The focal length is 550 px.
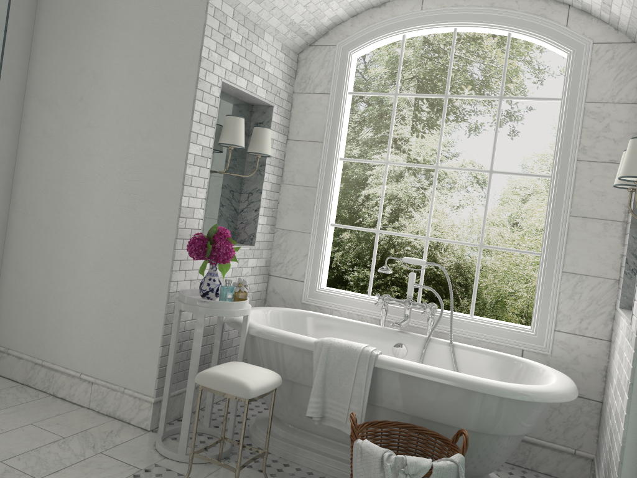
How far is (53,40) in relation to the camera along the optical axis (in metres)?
3.96

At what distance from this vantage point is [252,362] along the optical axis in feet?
11.2

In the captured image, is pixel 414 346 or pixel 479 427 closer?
pixel 479 427

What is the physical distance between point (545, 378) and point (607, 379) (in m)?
0.51

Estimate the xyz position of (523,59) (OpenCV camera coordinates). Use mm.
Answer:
(3213, -2450, 8641)

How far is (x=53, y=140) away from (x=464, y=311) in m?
6.77

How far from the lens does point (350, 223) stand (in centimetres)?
969

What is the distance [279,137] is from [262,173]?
1.13ft

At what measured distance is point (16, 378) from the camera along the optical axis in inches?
154

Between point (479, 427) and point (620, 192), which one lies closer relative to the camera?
point (479, 427)

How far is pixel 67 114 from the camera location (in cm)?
386

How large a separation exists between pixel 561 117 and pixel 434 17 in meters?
1.17

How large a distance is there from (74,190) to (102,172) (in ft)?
0.91

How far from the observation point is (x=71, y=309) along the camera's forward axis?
147 inches

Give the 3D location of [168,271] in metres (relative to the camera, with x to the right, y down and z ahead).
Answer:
(-0.93, 0.35, 3.41)

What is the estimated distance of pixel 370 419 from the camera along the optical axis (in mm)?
3067

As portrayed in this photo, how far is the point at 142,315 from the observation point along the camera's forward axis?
11.4 ft

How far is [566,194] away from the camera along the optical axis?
360cm

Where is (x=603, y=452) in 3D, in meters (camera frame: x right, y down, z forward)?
(1.57, 1.30, 3.04)

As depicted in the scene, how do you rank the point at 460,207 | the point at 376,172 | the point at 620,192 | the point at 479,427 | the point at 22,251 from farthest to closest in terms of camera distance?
the point at 376,172 > the point at 460,207 > the point at 22,251 > the point at 620,192 > the point at 479,427

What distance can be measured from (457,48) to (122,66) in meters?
6.73

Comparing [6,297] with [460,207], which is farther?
[460,207]

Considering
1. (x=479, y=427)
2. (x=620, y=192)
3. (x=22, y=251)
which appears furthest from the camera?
(x=22, y=251)
